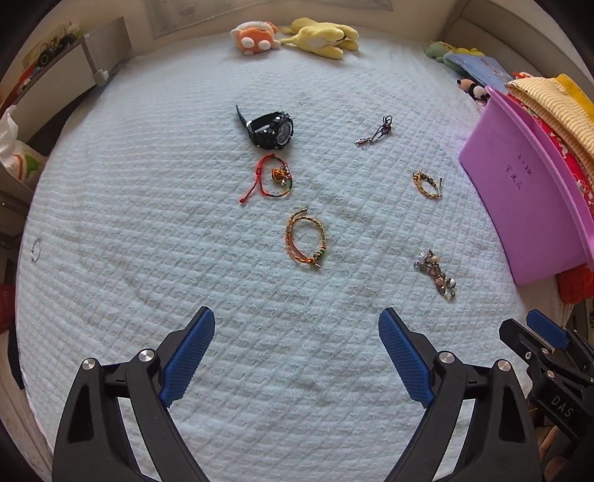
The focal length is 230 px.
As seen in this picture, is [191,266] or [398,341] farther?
[191,266]

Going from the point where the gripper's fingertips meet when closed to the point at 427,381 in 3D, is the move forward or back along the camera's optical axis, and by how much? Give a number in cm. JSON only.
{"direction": "back", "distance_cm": 6.8}

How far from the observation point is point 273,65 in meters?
0.446

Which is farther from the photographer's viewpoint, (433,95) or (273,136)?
(433,95)

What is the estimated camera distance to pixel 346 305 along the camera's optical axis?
9.69 inches

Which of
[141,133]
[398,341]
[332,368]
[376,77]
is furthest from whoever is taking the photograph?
[376,77]

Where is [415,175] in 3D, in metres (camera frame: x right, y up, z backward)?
(0.195, 0.120, -0.328)

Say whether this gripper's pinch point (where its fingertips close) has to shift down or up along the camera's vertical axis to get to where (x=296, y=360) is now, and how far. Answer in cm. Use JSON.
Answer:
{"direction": "down", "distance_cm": 8.3}

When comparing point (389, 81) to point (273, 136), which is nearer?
point (273, 136)

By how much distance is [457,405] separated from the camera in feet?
0.151

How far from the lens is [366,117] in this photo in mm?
378

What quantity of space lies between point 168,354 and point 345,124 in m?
0.422

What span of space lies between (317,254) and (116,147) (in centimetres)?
44.5

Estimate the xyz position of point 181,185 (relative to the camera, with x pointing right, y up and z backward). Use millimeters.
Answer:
(-169, 91, -292)

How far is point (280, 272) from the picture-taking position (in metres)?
0.255

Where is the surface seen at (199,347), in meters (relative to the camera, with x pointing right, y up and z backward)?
(-0.046, -0.047, -0.094)

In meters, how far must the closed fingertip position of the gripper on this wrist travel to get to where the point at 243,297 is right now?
0.127

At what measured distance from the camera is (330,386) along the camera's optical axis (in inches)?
8.30

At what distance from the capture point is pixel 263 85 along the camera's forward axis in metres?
0.400

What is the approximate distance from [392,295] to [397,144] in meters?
0.277

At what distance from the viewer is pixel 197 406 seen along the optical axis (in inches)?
7.43

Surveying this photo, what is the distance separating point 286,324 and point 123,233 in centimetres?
25.9

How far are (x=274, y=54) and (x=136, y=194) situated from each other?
1.809 ft

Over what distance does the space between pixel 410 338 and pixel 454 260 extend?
10.34 inches

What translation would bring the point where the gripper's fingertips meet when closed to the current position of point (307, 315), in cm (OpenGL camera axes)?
(1.1, -3.8, -10.7)

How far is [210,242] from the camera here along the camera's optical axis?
26.3 centimetres

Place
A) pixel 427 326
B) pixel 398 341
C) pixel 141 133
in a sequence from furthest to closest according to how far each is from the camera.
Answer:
pixel 141 133 > pixel 427 326 > pixel 398 341
